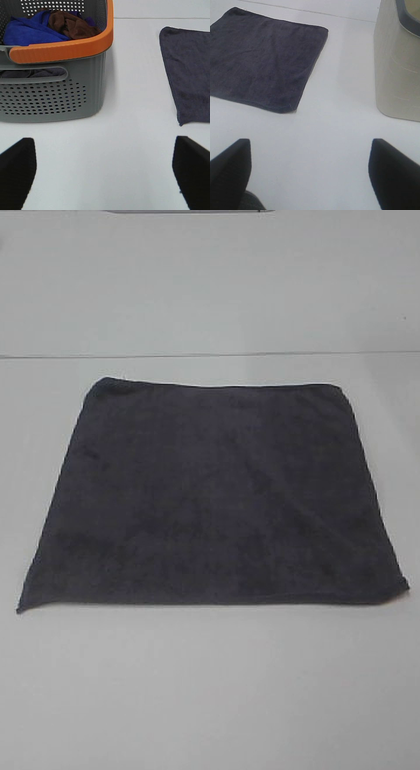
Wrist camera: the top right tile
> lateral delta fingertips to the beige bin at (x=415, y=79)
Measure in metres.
Roughly 0.170 metres to the right for the beige bin at (x=415, y=79).
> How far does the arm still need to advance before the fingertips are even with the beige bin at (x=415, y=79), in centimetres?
Still 22.9 centimetres.
